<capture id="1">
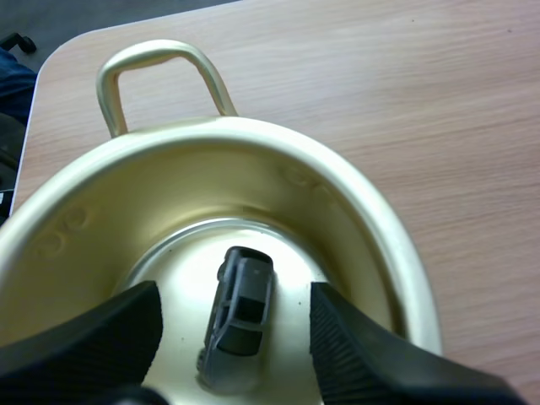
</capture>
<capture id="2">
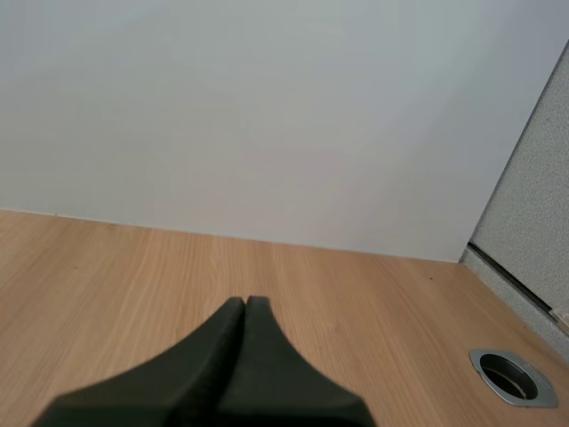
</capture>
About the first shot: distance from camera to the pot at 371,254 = 12.6 cm.
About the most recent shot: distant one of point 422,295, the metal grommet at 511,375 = Point 422,295.
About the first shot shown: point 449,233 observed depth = 18.2 cm.
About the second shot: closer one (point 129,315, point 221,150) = Point 129,315.
